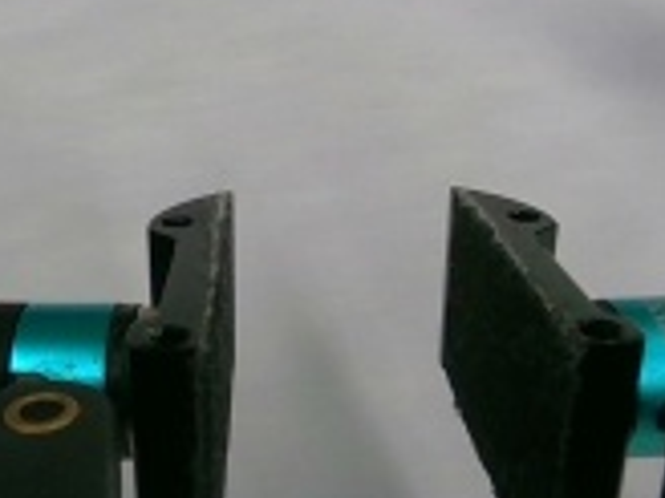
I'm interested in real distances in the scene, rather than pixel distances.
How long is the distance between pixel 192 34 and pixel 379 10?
4.3cm

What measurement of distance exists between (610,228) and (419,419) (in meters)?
0.06

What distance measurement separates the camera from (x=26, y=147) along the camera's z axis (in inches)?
7.04

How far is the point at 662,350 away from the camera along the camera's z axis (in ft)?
0.27

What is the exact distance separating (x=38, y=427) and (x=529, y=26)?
16.3 centimetres

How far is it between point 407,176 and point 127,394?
109 millimetres

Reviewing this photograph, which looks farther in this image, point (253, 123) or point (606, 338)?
point (253, 123)

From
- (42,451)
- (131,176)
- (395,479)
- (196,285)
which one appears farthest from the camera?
(131,176)

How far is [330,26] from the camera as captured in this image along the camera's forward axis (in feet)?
0.65

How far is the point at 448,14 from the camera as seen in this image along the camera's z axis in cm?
20.3

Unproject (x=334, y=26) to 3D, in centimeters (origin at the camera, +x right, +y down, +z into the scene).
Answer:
(0.0, -5.0, 19.9)

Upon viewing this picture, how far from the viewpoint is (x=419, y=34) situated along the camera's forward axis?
19.9 centimetres

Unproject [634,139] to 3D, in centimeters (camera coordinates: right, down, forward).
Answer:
(6.2, -2.3, 18.9)

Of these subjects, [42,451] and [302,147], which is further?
[302,147]

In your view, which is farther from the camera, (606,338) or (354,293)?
(354,293)

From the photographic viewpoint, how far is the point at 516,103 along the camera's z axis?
191 mm

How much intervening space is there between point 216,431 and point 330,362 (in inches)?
2.97

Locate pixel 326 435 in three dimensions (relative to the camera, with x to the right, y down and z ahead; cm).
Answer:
(-0.1, 3.2, 15.3)

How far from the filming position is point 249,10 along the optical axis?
0.656ft

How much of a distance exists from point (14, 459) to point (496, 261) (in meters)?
0.06

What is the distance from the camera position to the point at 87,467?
0.210 feet

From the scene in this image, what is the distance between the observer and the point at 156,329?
7.8cm

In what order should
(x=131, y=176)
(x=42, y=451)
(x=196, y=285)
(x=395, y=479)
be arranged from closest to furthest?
(x=42, y=451) → (x=196, y=285) → (x=395, y=479) → (x=131, y=176)
